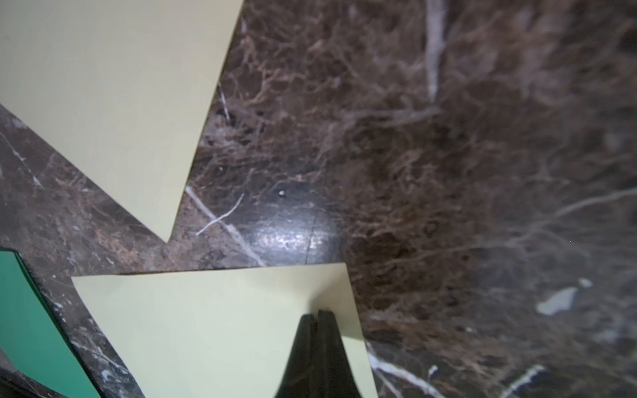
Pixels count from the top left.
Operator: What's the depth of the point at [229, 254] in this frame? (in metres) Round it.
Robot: Its depth is about 0.10 metres.
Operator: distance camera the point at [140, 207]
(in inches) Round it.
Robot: Estimated at 4 inches.
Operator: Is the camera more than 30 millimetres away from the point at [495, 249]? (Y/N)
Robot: Y.
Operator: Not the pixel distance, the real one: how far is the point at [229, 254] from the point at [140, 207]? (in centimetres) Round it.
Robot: It's about 5 centimetres.
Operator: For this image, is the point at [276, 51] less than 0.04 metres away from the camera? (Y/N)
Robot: N.
